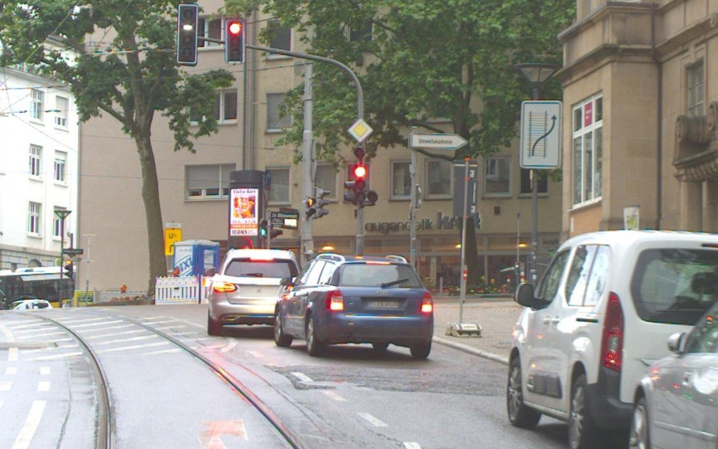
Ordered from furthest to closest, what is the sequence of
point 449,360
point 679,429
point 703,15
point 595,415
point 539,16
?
point 539,16
point 703,15
point 449,360
point 595,415
point 679,429

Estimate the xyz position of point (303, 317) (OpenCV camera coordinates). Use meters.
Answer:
(-0.85, 1.42, 34.29)

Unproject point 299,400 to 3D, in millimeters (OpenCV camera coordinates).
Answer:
(-570, 1671, 21351)

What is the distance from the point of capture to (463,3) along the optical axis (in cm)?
6881

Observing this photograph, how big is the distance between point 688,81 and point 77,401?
2439 cm

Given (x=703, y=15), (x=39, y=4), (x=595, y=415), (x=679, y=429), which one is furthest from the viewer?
(x=39, y=4)

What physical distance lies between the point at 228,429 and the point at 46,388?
5.16 metres

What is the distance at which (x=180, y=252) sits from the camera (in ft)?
260

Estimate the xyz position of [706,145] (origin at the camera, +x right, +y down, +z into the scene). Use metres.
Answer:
(6.11, -1.38, 39.86)

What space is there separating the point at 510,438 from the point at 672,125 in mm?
25804

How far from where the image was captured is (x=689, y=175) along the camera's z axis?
4305 centimetres

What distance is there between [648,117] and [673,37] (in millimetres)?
1610

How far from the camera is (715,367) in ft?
44.7

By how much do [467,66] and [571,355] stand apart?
167 ft

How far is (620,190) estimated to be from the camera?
43.8 metres

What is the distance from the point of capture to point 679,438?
14.1m

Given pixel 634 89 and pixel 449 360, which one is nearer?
pixel 449 360

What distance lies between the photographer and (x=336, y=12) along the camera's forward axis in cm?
7703

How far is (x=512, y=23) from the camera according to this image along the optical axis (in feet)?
222

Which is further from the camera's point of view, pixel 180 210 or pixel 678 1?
pixel 180 210

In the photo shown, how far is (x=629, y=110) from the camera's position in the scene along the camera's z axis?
43.5m

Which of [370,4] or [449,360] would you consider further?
[370,4]

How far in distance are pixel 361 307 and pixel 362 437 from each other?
12.9m
